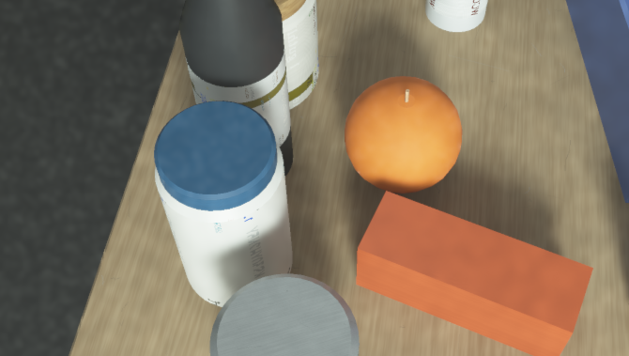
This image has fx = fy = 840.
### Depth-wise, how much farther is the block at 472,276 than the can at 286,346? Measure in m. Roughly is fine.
0.09 m

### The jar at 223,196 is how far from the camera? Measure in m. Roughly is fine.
0.43 m

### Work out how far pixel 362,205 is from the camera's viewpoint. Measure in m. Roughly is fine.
0.58 m

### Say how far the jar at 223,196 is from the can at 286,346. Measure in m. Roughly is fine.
0.08 m

